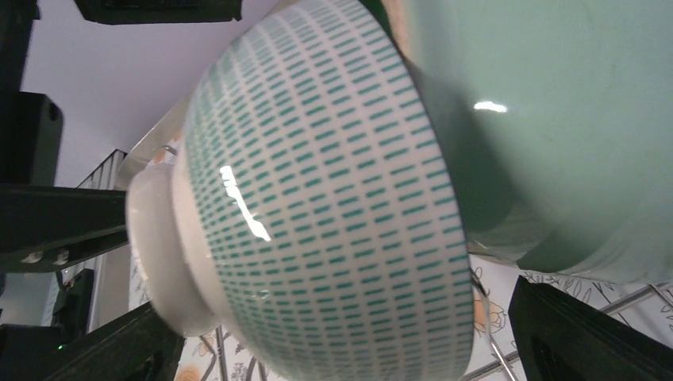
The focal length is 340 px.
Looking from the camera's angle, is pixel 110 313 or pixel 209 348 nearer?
pixel 209 348

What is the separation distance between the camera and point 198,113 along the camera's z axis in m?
0.069

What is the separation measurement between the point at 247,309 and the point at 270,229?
0.060 ft

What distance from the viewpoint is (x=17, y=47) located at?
0.429 feet

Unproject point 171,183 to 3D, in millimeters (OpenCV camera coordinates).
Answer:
(-38, -2, 77)

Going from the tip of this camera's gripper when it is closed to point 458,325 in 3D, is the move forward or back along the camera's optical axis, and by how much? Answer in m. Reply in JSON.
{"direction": "back", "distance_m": 0.038}

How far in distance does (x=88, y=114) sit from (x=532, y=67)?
61.4 cm

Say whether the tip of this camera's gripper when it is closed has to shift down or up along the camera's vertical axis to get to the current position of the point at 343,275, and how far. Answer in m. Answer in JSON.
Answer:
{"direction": "up", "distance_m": 0.021}

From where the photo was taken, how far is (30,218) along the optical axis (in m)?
0.094

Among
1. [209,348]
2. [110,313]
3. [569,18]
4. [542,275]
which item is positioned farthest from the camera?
[110,313]

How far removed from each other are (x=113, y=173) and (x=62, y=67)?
0.162 m

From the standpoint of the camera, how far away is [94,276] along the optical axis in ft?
1.423

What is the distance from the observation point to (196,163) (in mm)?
66

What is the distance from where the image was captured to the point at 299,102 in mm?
57

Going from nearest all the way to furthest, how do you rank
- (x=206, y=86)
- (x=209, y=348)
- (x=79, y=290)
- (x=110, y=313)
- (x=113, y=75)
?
(x=206, y=86), (x=209, y=348), (x=110, y=313), (x=79, y=290), (x=113, y=75)

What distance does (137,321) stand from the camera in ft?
0.247

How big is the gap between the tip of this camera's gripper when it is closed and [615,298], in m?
0.132

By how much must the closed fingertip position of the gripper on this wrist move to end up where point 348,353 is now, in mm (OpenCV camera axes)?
(0, -5, -34)

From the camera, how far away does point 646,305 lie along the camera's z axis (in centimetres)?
14.3

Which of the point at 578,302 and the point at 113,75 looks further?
the point at 113,75

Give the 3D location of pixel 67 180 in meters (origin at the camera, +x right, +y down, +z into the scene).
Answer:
(-0.474, -0.023, 0.592)

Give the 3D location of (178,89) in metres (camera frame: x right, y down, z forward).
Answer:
(-0.239, -0.156, 0.508)

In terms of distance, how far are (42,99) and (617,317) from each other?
10.18 inches

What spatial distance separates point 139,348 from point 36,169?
0.340ft

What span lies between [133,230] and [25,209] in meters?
0.046

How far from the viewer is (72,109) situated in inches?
19.34

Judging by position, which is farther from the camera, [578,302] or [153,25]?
[153,25]
